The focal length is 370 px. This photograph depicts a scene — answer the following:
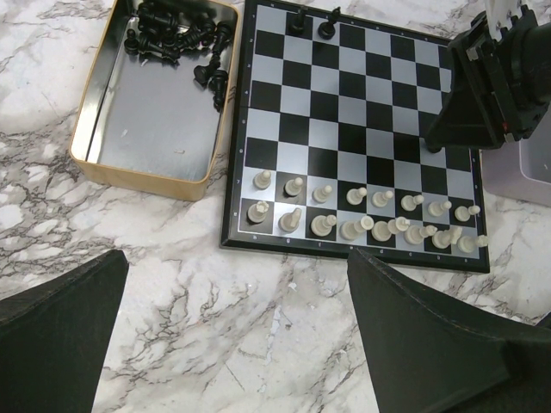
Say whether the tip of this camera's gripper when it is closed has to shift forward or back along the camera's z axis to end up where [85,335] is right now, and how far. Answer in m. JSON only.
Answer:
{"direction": "back", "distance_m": 0.040}

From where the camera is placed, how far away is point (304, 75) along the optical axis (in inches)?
15.83

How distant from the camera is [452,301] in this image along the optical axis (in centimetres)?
9.5

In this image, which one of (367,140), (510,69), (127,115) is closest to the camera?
(510,69)

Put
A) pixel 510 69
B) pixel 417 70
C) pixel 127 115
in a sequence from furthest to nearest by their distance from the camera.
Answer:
pixel 417 70, pixel 127 115, pixel 510 69

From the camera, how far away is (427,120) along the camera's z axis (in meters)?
0.43

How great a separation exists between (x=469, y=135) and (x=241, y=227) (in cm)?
22.8

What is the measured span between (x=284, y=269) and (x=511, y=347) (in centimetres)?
30.5

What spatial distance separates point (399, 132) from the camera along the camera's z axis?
0.41 metres

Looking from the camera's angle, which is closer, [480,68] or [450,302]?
[450,302]

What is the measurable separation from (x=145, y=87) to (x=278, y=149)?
149 mm

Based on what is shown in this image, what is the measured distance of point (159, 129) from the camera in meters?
0.36

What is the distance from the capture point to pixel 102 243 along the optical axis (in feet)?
1.07

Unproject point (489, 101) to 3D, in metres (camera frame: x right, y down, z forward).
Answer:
(0.174, -0.086, 0.314)

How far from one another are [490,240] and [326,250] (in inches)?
8.00

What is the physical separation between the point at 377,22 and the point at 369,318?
0.42 metres

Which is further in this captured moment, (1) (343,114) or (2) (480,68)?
(1) (343,114)

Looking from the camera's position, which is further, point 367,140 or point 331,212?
point 367,140

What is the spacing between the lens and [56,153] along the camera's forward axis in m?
0.33

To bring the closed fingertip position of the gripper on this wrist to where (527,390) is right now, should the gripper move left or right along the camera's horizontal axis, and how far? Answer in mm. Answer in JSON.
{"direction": "right", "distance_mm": 54}

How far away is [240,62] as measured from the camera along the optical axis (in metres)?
0.39

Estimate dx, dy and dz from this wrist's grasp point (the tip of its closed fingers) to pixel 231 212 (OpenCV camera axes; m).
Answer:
(-0.026, -0.015, 0.196)

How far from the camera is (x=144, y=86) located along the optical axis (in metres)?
0.37

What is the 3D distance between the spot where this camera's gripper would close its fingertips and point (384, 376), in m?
0.07

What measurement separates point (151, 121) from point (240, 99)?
3.59 inches

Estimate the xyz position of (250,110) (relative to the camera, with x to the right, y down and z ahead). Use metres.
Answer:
(-0.025, -0.097, 0.376)

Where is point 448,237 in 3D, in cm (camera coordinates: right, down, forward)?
(17.5, 3.2, 38.6)
